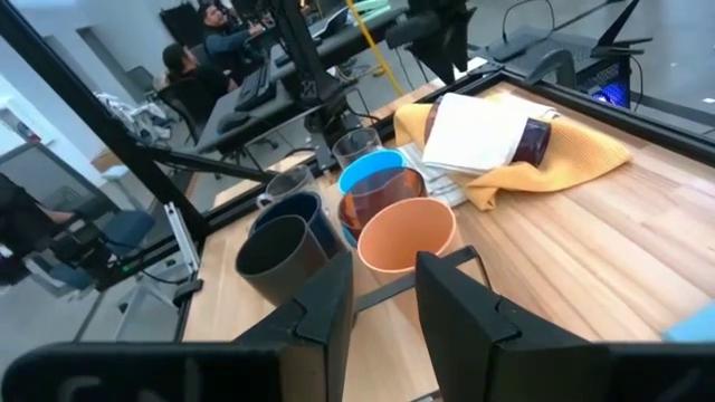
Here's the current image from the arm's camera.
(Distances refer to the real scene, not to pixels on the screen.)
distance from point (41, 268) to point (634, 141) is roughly 2.45 m
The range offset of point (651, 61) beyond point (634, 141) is 1.59 m.
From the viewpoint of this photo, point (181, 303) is 0.65 m away.
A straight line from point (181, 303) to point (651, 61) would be 2.67 m long.
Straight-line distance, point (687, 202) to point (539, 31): 1.19 m.
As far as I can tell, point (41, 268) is 1.85 m from the camera.
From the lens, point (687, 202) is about 0.38 m away.
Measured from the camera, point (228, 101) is 1.41 m away.
